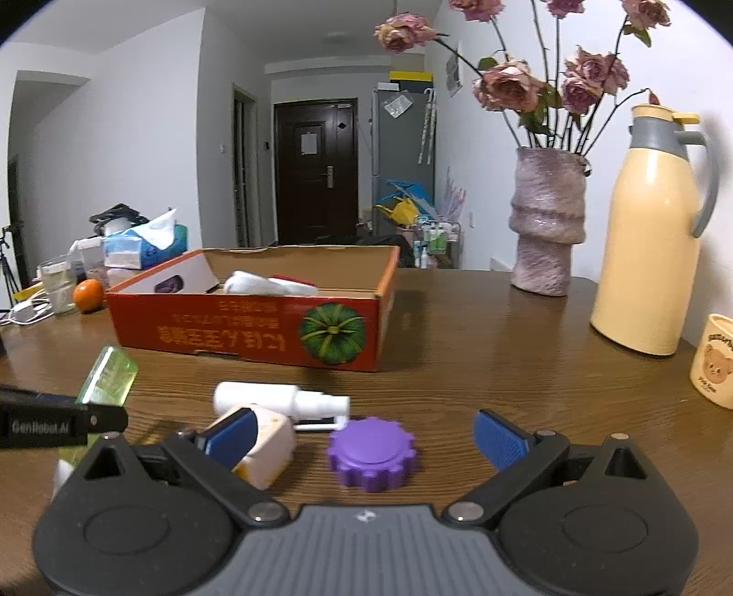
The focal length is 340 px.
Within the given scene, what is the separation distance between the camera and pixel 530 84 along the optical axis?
0.286 meters

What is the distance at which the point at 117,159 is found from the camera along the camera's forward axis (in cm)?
214.6

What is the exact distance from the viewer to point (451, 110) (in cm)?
200.1

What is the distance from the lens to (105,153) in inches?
82.70

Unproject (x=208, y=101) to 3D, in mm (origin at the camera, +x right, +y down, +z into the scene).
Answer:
(-1396, -2008, 2242)

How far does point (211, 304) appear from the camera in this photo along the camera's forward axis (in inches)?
11.58

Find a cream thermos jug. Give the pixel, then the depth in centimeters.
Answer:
[651, 248], 28.2 centimeters

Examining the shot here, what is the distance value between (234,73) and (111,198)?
179.8cm

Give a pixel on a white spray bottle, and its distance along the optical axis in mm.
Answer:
(280,400), 223 mm

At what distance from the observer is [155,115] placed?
6.689ft

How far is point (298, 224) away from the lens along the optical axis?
4608mm

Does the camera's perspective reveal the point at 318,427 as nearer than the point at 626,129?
Yes

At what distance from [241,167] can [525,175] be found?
3795mm

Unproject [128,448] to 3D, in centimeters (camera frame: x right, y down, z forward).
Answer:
(-6.2, 3.0, 6.8)

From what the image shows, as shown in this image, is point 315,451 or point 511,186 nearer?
point 315,451

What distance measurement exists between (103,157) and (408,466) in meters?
3.543

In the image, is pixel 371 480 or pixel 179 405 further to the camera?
pixel 179 405

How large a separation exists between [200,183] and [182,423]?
9.334ft

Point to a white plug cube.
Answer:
[268,447]

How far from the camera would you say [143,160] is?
2.191m

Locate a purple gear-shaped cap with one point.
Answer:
(372, 454)

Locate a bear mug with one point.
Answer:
(715, 367)
